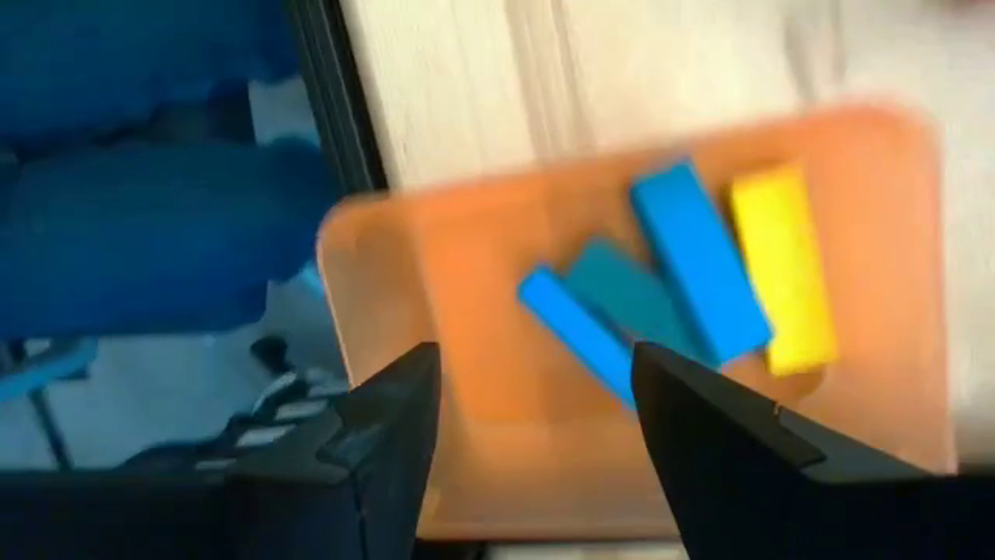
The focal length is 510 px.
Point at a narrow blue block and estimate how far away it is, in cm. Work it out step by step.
Location: (689, 238)
Edges: (654, 175), (751, 351)
Apparent size = sqrt((751 - 654)**2 + (351 - 175)**2) = 201 px
Actual size ~ 7.3 cm
Depth = focal length * actual size / apparent size = 510 * 7.3 / 201 = 18.5 cm
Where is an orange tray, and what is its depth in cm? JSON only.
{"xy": [544, 475], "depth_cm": 24.9}
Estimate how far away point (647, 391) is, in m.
0.104
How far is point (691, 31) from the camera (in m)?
0.193
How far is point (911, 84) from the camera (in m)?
0.180
